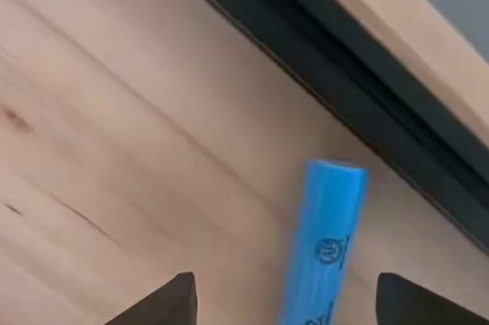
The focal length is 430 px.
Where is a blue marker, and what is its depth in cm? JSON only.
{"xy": [336, 182], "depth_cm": 12.3}
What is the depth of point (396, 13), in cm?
11.8
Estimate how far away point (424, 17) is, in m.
0.123
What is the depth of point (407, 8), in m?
0.120
